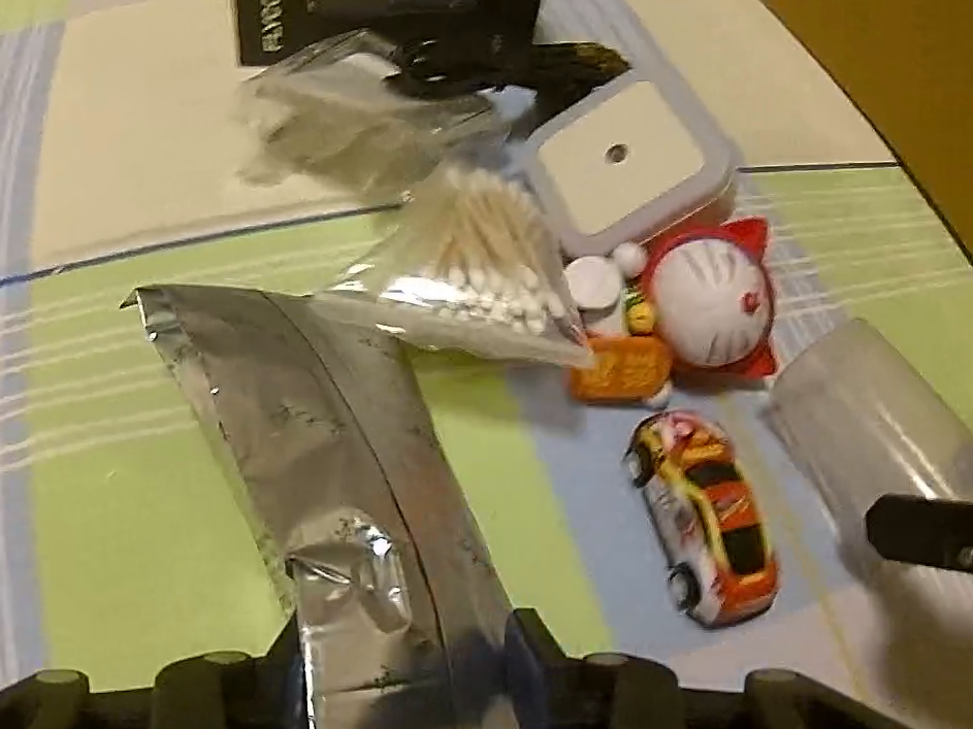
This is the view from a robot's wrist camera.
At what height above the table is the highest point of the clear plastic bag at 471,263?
0.038 m
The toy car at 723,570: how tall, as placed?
0.023 m
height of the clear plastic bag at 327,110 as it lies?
0.040 m
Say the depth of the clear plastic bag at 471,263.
0.212 m
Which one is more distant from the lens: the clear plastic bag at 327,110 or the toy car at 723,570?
the clear plastic bag
